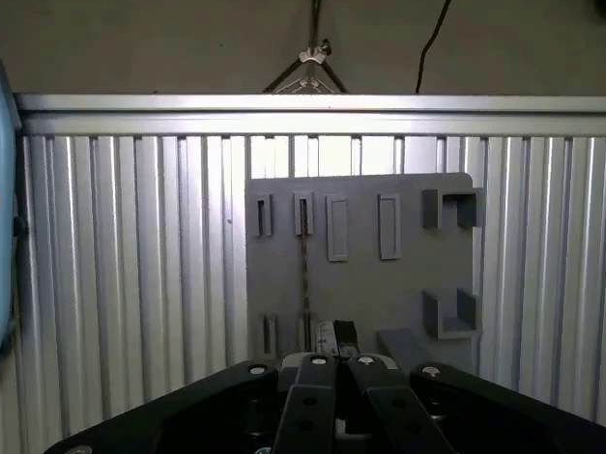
What depth does the camera see the grey holder tray at pixel column 399, row 284 at? A rough figure will do.
It's about 35cm away.
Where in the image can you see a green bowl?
No green bowl in view, so I can't say.
How far is the spot at column 523, row 147 from where the picture was taken? A rough figure will do.
Roughly 36cm.
